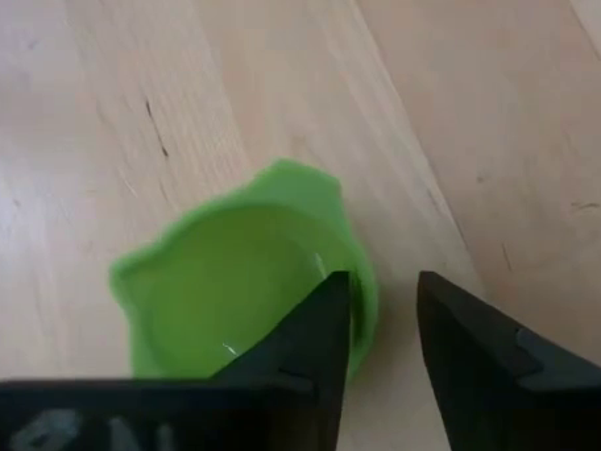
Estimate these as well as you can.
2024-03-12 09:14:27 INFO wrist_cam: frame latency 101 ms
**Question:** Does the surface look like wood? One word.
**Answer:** Yes

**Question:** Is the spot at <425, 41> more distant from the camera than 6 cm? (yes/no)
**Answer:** yes

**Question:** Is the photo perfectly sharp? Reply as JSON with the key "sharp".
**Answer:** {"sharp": false}

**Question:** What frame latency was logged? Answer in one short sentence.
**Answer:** The logged frame latency was 101 ms.

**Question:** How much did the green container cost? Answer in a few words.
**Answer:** Can't tell from the photo.

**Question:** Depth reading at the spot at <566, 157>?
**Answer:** 9.6 cm

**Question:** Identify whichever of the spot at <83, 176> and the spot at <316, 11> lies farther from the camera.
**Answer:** the spot at <83, 176>

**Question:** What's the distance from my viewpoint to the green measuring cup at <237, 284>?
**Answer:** 11.1 cm

